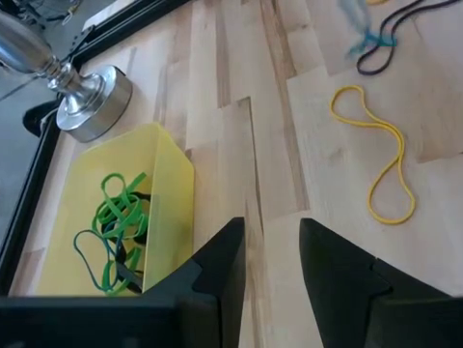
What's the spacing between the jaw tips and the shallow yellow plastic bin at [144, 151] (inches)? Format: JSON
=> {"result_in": 10.2}
